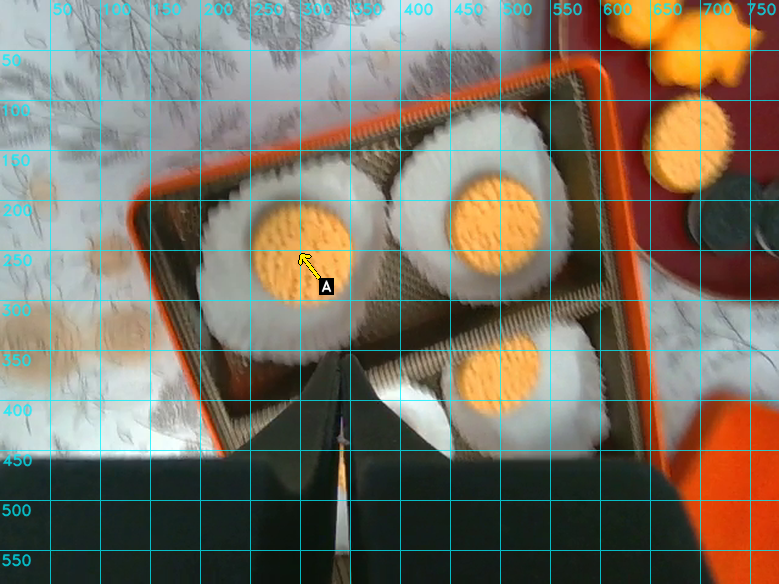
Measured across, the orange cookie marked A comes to 1.8 inches.
